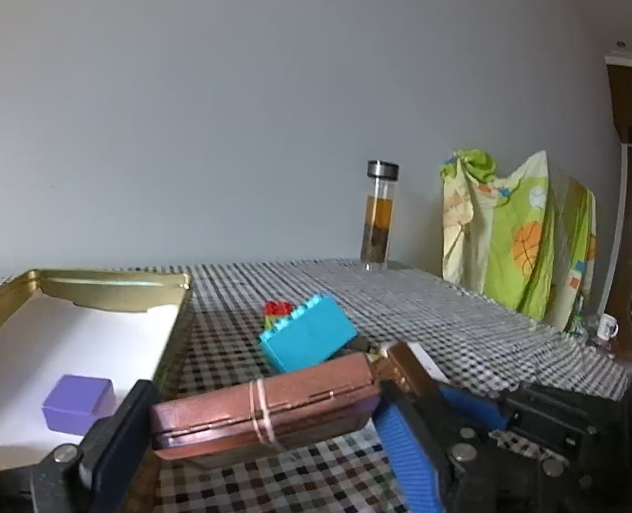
**Question:** Pixel (482, 420) and pixel (156, 279): which of them is farther from the lens?
**Answer:** pixel (156, 279)

**Question:** Measure the straight-line distance from pixel (482, 420) to pixel (117, 200). Report lengths in inches.
**Answer:** 21.5

**Question:** Tell me how far into the scene pixel (117, 200) sits, measured from the camera. Report lengths in inches.
**Answer:** 18.5

